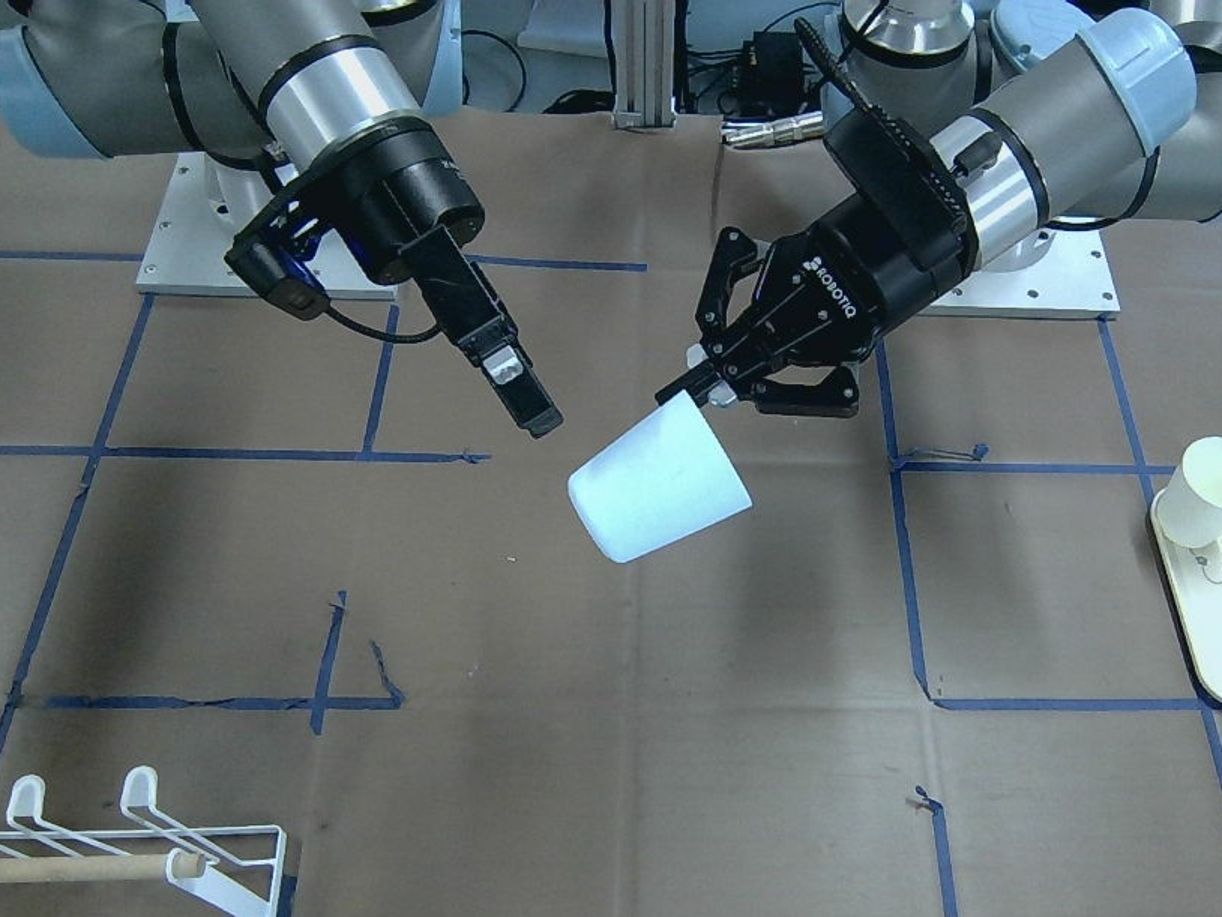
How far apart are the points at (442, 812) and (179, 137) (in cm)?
49.9
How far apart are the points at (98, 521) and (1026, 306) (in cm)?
90.6
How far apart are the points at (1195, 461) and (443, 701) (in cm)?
68.3
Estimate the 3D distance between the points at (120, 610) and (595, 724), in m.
0.41
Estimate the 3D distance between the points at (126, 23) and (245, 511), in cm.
41.5
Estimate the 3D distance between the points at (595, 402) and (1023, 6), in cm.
52.8
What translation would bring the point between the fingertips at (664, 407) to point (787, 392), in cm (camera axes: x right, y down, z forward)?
6.9, -0.6, -2.0
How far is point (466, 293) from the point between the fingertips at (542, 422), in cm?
9.9
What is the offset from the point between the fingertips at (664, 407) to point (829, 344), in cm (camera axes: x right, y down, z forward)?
9.2, -3.2, -1.8
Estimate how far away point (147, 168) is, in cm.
112.3
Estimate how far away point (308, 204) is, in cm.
56.3
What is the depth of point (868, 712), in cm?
85.9
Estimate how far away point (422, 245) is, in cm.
52.0
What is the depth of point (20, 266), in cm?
105.0
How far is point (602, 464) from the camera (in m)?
0.57
